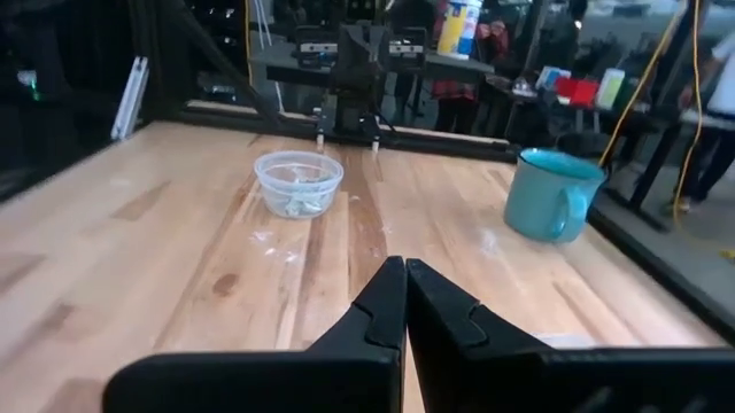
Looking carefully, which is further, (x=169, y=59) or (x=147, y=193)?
(x=169, y=59)

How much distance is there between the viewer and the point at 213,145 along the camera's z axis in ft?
2.038

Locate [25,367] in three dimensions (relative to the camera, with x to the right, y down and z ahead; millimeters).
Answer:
(-219, 101, 235)

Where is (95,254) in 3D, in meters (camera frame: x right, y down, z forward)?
(-0.252, 0.042, 0.338)

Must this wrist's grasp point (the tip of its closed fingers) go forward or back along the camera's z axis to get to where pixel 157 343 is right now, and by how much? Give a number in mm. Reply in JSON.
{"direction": "forward", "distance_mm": 155}

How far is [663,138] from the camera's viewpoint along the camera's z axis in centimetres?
275.9

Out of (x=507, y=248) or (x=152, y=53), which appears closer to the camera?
(x=507, y=248)

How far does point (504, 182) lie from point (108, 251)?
58.3 cm

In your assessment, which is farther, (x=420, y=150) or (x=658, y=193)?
(x=658, y=193)

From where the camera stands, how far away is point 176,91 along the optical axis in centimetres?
71.4

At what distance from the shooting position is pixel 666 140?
273.5cm

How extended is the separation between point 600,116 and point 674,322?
2.624 metres

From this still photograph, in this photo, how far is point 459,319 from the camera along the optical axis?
6.8cm

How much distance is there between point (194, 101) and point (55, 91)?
0.272 m

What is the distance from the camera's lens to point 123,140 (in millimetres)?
584

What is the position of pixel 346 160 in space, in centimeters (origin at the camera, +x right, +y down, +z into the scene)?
(-4.3, -8.4, 65.2)

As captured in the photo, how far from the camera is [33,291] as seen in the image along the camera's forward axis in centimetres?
29.0

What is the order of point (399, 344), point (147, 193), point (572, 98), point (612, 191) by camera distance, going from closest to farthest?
1. point (399, 344)
2. point (147, 193)
3. point (572, 98)
4. point (612, 191)

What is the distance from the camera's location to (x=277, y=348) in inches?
10.91

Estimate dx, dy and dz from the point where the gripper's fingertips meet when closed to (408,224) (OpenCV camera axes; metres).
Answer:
(0.037, 0.002, 0.367)

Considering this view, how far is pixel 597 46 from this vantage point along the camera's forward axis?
3.269 meters

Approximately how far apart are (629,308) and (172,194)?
20.91 inches

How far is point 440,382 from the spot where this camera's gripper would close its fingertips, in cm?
4.2

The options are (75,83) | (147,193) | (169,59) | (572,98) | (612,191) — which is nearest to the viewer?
(147,193)

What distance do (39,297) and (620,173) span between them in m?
4.062

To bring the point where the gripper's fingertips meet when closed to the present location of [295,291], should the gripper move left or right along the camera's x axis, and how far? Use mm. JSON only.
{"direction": "left", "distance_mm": 78}

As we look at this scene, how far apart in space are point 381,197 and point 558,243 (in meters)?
0.243
